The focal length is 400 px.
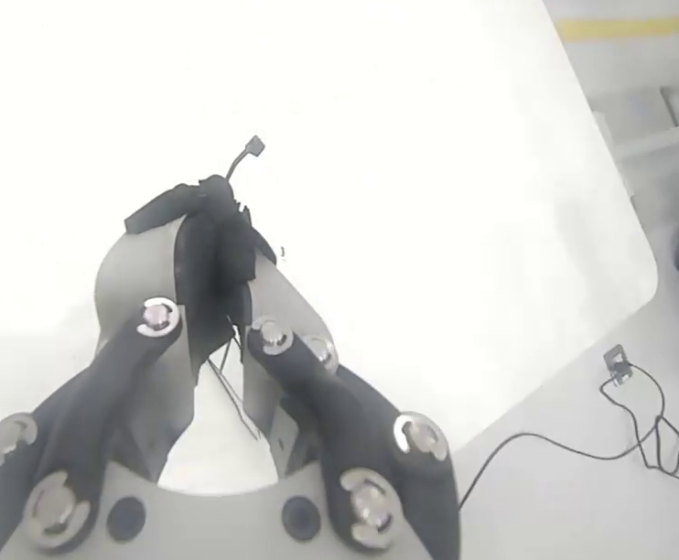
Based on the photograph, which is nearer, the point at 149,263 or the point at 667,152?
the point at 149,263

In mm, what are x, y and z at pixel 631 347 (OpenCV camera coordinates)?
(1035, 221, 1980)

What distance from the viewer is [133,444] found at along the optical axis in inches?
2.88

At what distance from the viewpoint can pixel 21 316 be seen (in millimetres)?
209

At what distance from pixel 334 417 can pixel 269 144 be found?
0.293 metres

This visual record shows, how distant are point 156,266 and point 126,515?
5.6 cm

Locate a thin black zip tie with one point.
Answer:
(256,145)

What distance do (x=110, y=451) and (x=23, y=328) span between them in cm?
20.9

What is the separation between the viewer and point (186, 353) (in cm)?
8.5

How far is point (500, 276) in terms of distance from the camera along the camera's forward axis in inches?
18.91

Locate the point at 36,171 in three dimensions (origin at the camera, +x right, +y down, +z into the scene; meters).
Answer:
(-0.197, -0.070, 0.217)

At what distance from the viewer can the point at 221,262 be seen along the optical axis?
11.0cm

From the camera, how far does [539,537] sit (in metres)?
1.537

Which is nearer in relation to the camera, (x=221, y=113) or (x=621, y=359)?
(x=221, y=113)

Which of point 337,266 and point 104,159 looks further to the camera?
point 337,266

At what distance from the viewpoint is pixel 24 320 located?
0.210 m

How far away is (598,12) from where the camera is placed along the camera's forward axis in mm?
2305

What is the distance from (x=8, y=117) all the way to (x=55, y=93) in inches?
1.41
